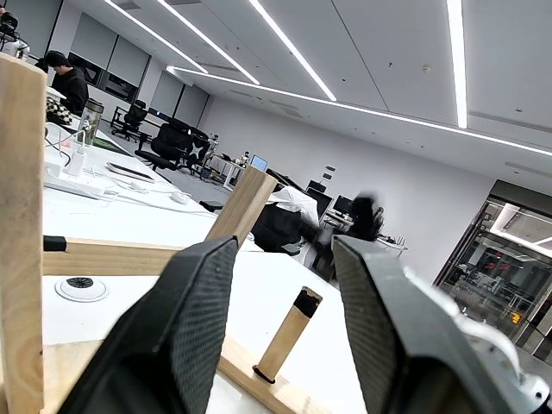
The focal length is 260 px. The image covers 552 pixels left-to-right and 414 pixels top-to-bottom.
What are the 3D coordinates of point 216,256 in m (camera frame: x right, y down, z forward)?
(-0.020, 0.009, 0.079)

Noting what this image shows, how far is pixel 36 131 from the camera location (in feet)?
0.43

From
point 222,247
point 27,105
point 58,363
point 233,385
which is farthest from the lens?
point 233,385

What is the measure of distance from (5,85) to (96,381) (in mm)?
152

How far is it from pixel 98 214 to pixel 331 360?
1.843ft

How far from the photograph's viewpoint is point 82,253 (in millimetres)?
174

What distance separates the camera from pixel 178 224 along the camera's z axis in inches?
28.58

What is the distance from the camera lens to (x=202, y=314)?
6.8 centimetres

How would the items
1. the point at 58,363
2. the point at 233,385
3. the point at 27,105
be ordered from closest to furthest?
the point at 27,105 → the point at 58,363 → the point at 233,385

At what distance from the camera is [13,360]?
15.3 centimetres

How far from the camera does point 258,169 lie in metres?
0.26

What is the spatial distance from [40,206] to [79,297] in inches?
9.23

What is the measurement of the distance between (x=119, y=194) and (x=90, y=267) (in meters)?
0.65

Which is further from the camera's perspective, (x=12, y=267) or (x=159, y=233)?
(x=159, y=233)

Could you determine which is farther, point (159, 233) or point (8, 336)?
point (159, 233)

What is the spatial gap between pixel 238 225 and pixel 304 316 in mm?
135

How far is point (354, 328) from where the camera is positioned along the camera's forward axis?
0.08 meters

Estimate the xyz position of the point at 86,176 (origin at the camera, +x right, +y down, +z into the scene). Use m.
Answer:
(-0.511, -0.130, 0.686)

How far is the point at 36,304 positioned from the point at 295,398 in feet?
0.87

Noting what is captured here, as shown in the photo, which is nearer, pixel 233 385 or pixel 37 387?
pixel 37 387

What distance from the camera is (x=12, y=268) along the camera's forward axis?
5.56 inches

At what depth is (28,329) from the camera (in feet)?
0.51

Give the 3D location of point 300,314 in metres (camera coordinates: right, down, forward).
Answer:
(0.021, 0.101, 0.298)
